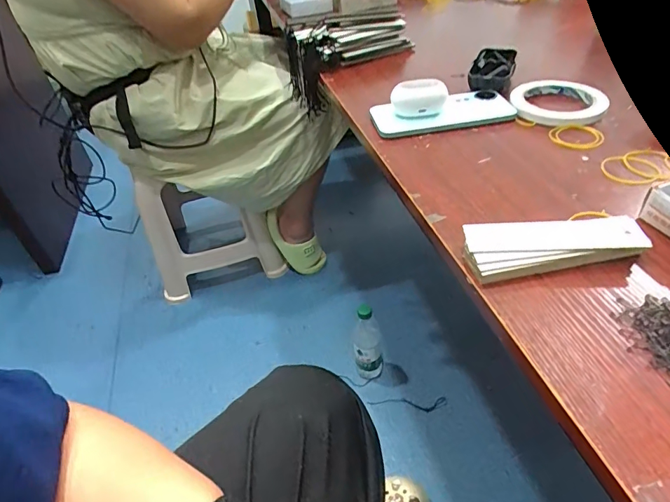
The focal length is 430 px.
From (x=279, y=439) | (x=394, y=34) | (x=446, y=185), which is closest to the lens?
(x=279, y=439)

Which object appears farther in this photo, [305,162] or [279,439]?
[305,162]

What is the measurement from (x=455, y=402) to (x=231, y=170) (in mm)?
768

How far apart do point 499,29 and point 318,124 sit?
54.4 centimetres

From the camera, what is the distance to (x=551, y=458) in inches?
36.16

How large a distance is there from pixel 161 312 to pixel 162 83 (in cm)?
73.6

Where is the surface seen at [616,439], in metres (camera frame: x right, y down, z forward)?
(0.147, 0.099, 0.227)

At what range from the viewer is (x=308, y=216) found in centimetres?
123.5

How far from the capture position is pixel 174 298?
1342mm

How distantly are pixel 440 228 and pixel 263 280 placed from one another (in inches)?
42.44

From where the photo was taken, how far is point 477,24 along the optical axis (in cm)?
105.9

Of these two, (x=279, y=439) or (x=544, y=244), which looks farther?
(x=279, y=439)

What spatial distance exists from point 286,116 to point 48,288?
1.132m

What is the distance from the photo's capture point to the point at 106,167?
1132mm

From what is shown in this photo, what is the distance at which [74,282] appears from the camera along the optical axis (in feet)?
4.950

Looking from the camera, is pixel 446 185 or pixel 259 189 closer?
pixel 446 185

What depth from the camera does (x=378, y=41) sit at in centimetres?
68.9

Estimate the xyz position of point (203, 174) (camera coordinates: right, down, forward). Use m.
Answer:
(-0.320, -0.187, 1.057)

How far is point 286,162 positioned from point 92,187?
558mm

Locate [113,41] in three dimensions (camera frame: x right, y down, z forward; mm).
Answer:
(-429, -407, 842)

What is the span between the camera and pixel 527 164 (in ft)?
1.414

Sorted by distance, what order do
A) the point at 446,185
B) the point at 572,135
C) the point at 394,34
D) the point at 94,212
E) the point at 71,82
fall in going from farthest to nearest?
the point at 94,212 → the point at 71,82 → the point at 394,34 → the point at 572,135 → the point at 446,185

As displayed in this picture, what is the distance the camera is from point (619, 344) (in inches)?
10.69
